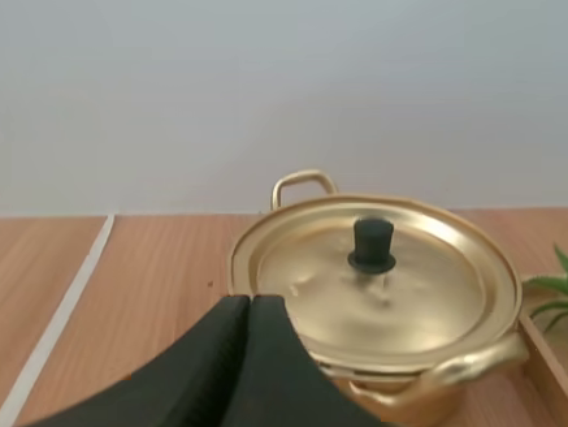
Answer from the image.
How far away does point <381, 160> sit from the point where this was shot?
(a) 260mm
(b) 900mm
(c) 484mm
(c)
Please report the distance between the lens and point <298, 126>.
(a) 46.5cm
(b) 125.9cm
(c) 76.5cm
(a)
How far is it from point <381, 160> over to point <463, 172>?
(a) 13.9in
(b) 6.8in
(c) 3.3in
(c)
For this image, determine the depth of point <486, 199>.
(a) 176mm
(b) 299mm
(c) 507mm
(c)
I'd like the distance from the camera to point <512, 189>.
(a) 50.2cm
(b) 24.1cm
(a)
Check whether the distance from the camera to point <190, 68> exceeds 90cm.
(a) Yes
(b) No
(b)
